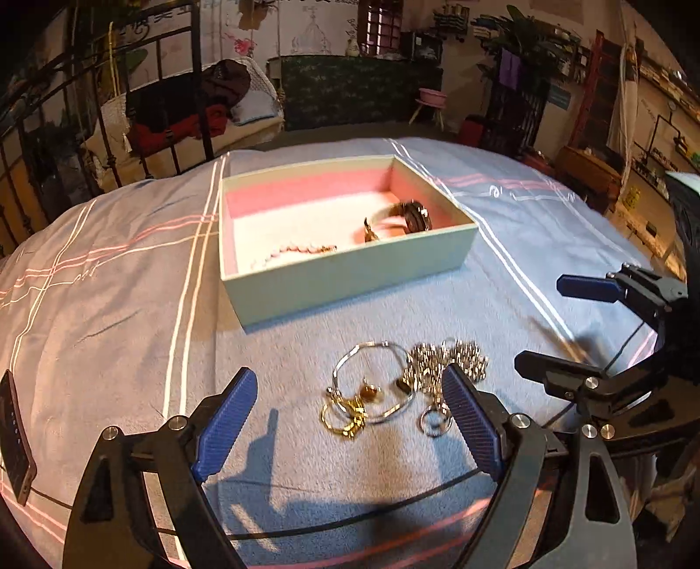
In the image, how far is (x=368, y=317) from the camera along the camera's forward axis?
0.630 ft

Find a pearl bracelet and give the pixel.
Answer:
[293, 252]

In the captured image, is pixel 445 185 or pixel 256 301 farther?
pixel 445 185

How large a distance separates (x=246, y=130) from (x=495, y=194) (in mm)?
1303

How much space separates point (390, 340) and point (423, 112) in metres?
3.160

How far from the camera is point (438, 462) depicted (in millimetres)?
122

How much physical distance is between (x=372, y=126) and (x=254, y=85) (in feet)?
4.351

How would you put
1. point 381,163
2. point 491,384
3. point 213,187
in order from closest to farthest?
point 491,384
point 381,163
point 213,187

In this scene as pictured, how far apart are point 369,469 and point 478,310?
14.8 cm

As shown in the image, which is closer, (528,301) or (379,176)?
(528,301)

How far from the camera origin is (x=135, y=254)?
246 millimetres

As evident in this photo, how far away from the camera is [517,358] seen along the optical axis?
0.123 m

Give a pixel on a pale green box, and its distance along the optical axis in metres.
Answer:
(350, 267), 0.179 metres

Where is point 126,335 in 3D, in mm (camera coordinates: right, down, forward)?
(-197, 36, 174)

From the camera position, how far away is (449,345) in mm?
178

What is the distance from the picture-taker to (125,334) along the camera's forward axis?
0.572 ft

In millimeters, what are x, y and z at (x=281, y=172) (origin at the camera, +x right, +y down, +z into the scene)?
(-71, -127, 252)

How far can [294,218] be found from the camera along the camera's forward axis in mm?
272

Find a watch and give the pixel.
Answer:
(403, 217)

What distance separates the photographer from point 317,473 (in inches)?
4.65
